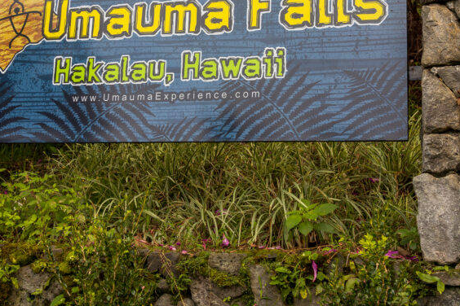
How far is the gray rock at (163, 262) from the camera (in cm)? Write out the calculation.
Edge pixels: (146, 259), (179, 259)
Real size ≈ 18.8 cm
Size in the image = 179 - 146 = 33 px
Focal length ≈ 610 px
Distance from the camera = focal length · real size / size in the image = 610 · 18.8 / 33 = 347.5 cm
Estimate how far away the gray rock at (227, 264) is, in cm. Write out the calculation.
Edge pixels: (208, 257), (241, 264)
Real size ≈ 18.8 cm
Size in the image = √((241 - 208)² + (264 - 257)²) = 34 px
Distance from the camera = focal length · real size / size in the image = 610 · 18.8 / 34 = 337.3 cm
